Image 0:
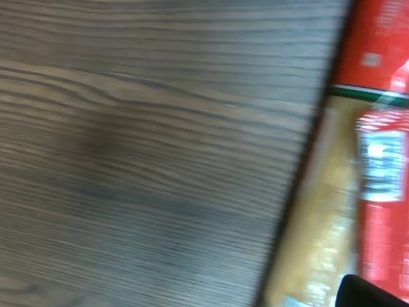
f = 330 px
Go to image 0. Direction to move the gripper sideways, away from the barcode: left.
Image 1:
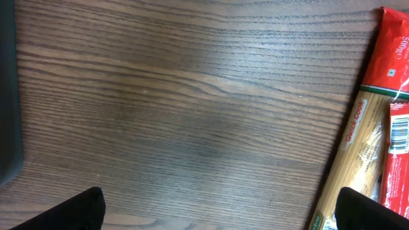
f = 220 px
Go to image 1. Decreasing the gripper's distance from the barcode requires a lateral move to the right.
